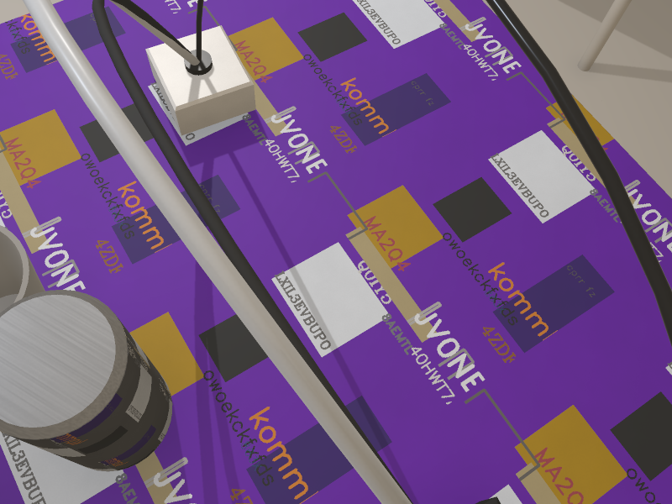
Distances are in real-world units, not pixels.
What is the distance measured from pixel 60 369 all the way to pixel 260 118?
26.6 cm

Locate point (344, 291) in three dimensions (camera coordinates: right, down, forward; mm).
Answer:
(6, 27, 423)

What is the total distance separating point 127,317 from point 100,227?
0.229 ft

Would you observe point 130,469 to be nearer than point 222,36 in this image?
Yes

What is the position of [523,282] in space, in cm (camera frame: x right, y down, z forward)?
(12.8, 2.1, 43.4)

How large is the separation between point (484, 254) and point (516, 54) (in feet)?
0.616

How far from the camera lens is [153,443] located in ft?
1.175

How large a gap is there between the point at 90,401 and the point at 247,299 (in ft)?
0.510

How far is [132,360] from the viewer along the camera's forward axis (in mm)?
286

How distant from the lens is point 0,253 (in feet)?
1.199

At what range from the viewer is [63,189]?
0.444 metres

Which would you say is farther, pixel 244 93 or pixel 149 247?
pixel 244 93

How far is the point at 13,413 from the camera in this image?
10.25 inches

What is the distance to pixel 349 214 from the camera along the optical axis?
449mm

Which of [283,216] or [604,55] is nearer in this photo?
[283,216]

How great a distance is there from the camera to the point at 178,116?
0.447 meters

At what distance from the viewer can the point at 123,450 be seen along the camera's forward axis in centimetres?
32.8
